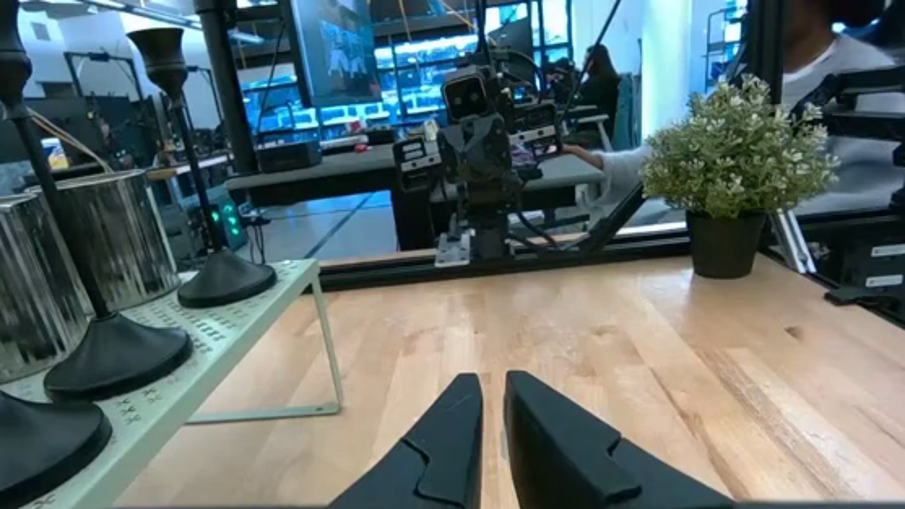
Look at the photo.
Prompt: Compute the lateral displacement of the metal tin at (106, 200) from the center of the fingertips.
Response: Left by 234 millimeters.

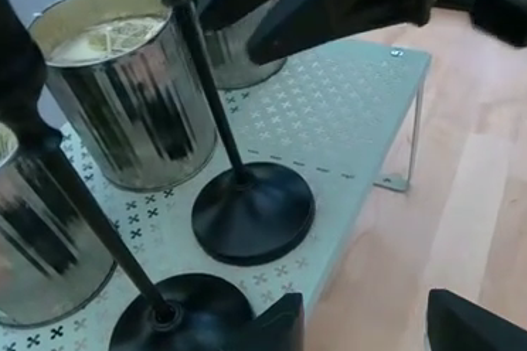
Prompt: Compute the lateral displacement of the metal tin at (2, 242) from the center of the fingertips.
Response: Left by 139 millimeters.

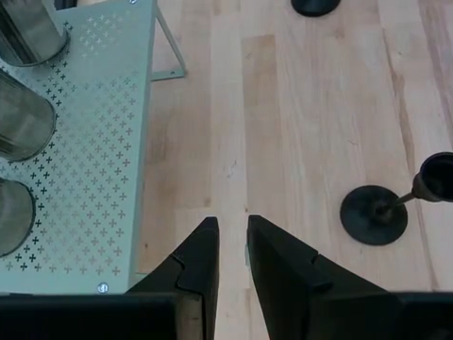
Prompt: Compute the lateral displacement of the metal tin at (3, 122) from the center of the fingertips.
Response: Left by 183 millimeters.

